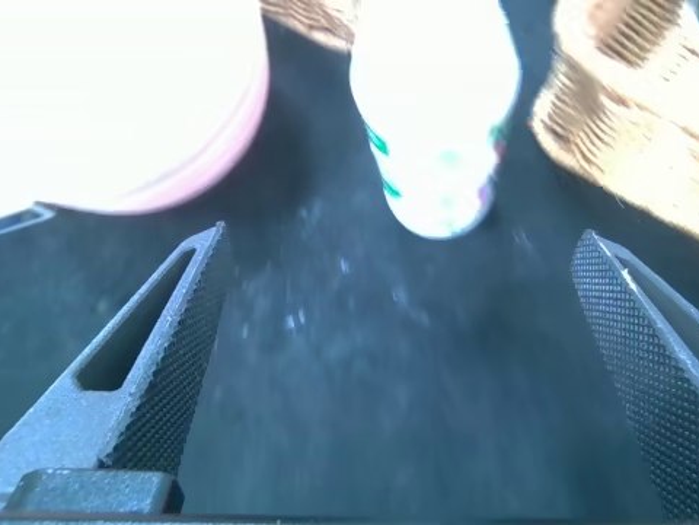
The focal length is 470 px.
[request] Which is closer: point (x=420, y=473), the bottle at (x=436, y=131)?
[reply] The bottle at (x=436, y=131).
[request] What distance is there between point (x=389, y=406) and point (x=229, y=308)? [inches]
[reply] 3.7 in.
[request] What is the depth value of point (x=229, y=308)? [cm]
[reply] 24.2 cm.
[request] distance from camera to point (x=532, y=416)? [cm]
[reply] 19.9 cm.
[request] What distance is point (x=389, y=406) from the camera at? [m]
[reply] 0.213 m.
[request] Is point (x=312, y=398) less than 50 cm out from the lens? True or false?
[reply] True.
